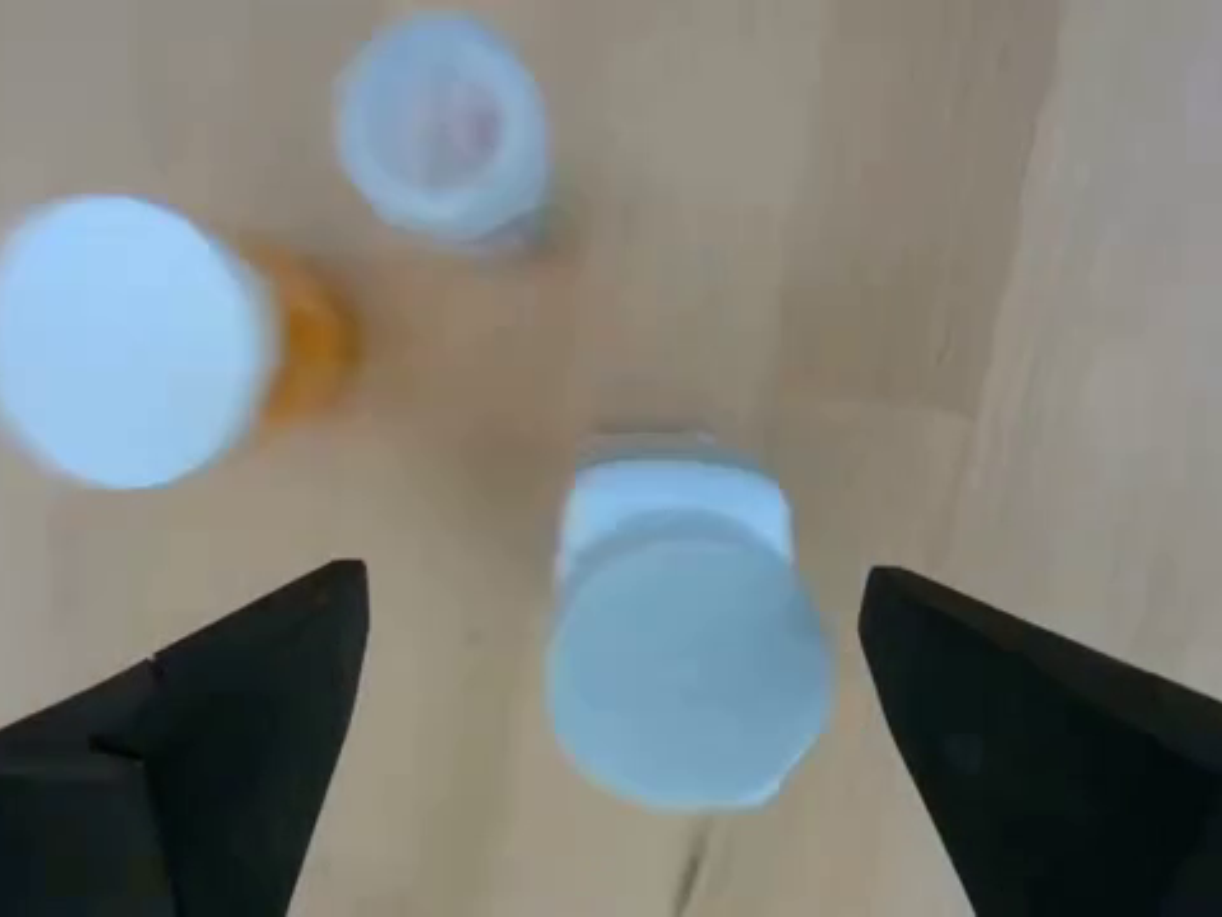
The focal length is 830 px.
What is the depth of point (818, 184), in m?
0.18
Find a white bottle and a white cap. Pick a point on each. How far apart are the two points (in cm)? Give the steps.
White bottle: at (691, 686), depth ≈ 11.0 cm
White cap: at (123, 322), depth ≈ 12.6 cm
Gap across the image ≈ 9.9 cm
Depth gap = 12.6 - 11.0 = 1.6 cm
Total distance = √(gap across the image² + depth gap²) = √(9.9² + 1.6²) = 10.0 cm
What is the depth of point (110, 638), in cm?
20.7
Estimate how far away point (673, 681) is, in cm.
11.0
